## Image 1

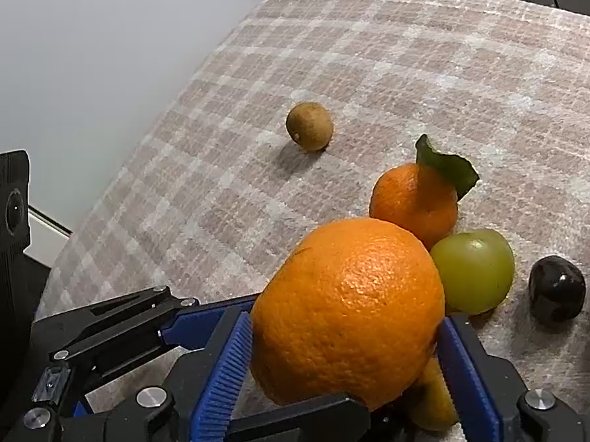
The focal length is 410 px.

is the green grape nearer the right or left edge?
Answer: Right
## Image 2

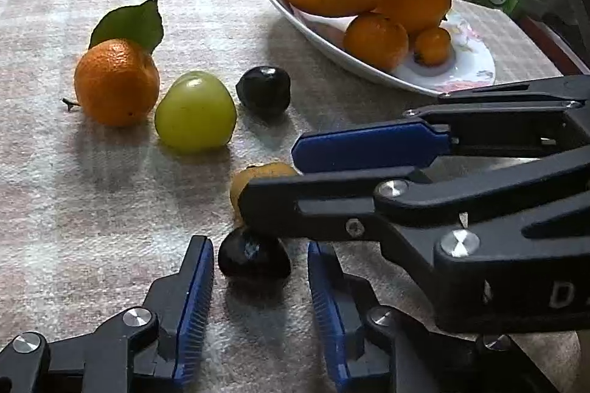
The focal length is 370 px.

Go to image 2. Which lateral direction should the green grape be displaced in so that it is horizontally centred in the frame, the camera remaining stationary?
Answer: Right
